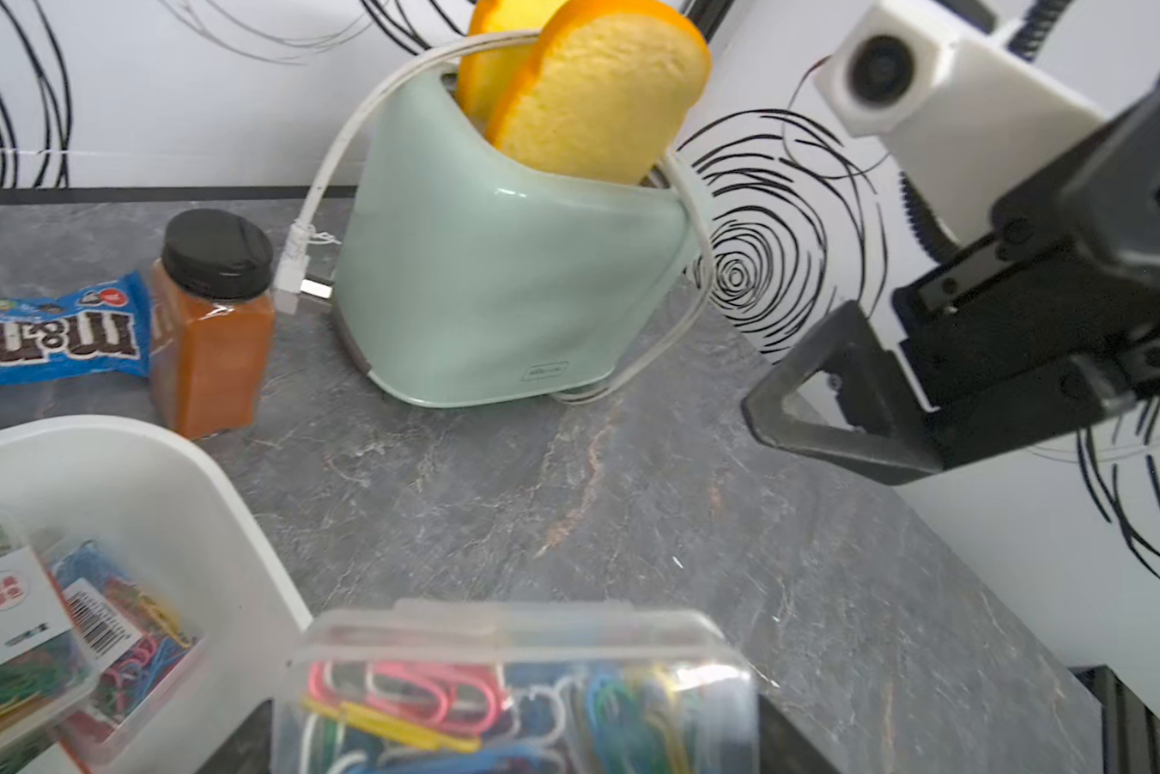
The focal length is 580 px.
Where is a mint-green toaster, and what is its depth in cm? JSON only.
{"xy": [505, 271], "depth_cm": 30.8}
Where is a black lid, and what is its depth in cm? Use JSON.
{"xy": [218, 249], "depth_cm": 24.3}
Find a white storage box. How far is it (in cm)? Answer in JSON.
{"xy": [104, 478], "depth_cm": 22.9}
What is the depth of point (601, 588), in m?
0.357
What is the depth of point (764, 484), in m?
0.500
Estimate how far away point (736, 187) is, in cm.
70.5
